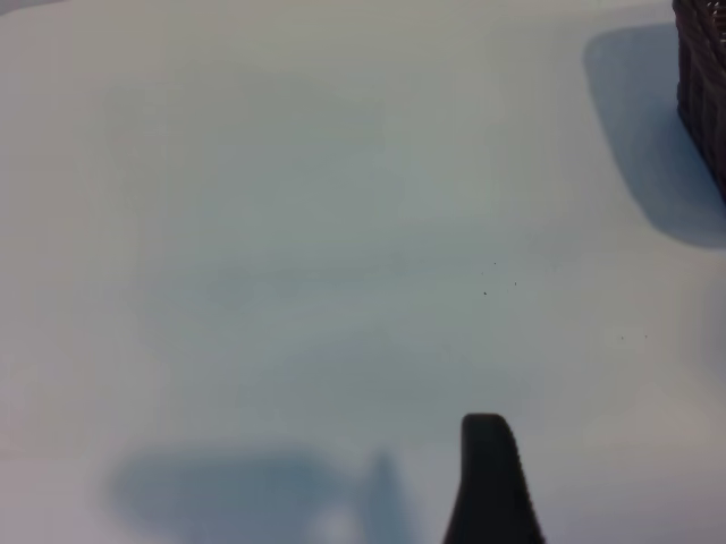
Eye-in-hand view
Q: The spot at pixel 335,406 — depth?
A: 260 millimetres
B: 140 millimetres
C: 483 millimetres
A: A
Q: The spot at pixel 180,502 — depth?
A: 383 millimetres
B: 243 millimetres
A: B
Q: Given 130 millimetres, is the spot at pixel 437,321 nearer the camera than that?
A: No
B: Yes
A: A
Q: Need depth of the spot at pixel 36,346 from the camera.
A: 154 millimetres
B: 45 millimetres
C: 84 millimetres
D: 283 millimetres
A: D
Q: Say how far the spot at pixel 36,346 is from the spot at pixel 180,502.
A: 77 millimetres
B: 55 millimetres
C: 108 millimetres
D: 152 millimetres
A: C
